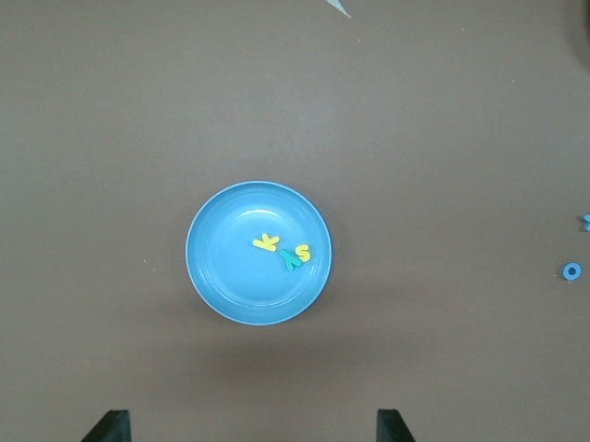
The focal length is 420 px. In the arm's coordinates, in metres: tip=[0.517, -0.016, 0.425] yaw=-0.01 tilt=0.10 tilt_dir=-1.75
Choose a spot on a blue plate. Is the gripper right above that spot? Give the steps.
Blue plate: pixel (252, 284)
Going straight down, the gripper lands at: (279, 250)
Offset right in the image ~ -0.037 m
Offset up in the image ~ -0.047 m
Image right, in the arm's axes = (cos(yaw), sin(yaw)) = (cos(-0.01), sin(-0.01)) = (1.000, -0.010)
Image up, in the arm's axes = (-sin(yaw), cos(yaw)) = (0.010, 1.000)
Move = offset right * image right + offset up * image up = -0.037 * (1.000, -0.010) + (-0.047) * (0.010, 1.000) = (-0.037, -0.047) m
Target = tip + move = (0.517, -0.016) + (-0.037, -0.047) = (0.480, -0.063) m
Length of the move = sqrt((-0.037)**2 + (-0.047)**2) = 0.060 m
Lined up (within 0.02 m)? 0.060 >= 0.02, so no
